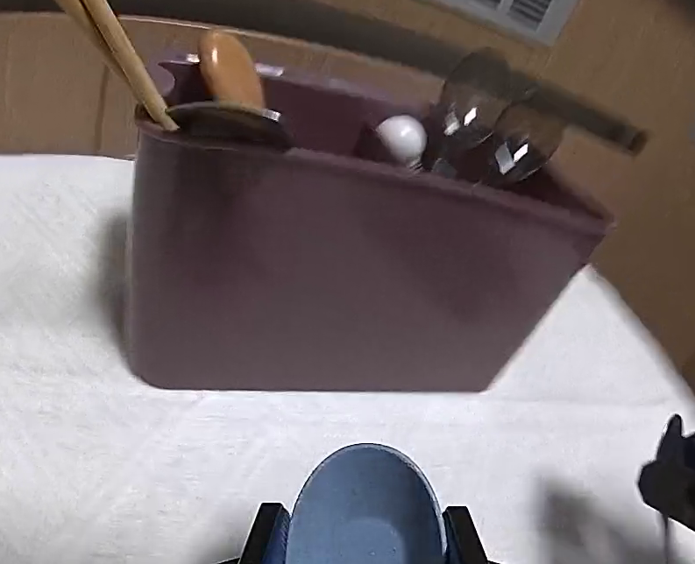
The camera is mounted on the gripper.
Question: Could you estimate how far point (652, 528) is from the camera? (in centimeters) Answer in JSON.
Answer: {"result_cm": 22.0}

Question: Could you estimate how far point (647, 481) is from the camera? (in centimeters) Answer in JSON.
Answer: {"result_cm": 15.8}

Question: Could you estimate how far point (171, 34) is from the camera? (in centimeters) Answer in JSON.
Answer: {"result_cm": 29.3}

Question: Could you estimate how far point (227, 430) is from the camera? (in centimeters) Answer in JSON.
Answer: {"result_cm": 19.4}

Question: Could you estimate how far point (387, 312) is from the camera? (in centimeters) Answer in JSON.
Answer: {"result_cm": 20.2}

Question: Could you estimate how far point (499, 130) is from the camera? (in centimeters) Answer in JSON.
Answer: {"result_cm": 23.6}

